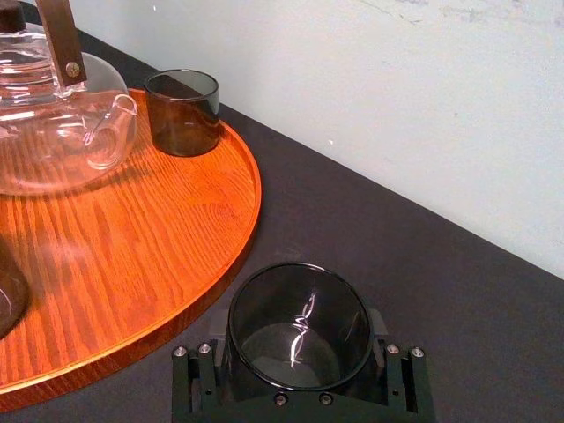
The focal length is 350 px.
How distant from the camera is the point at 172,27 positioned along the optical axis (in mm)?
454

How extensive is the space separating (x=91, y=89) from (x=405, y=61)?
0.250 m

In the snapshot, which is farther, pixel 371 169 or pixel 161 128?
pixel 371 169

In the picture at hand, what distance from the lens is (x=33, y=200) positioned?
0.885 ft

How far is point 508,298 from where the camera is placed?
26.3 cm

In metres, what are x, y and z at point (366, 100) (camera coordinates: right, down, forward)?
(0.078, -0.110, 0.329)

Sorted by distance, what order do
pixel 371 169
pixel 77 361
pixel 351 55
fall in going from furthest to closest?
pixel 371 169 > pixel 351 55 > pixel 77 361

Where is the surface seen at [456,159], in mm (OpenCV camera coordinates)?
(150, -50, 300)

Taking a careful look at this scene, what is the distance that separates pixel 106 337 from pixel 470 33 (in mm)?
319

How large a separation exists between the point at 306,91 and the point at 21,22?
24.3 centimetres

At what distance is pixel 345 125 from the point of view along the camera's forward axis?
0.356 m

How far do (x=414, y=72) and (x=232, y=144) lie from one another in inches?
7.27

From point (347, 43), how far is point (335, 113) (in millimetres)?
66

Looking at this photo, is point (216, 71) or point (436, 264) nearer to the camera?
point (436, 264)

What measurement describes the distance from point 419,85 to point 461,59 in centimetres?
3.7

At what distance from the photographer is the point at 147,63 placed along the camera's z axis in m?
0.519

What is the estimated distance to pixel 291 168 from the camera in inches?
14.14

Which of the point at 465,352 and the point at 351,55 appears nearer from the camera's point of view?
the point at 465,352

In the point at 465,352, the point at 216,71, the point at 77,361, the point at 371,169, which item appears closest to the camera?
the point at 77,361

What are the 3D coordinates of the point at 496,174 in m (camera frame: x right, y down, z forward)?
(0.176, -0.035, 0.285)

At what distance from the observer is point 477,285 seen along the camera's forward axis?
270mm

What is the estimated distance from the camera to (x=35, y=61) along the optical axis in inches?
9.48

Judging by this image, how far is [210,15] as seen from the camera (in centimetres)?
40.4
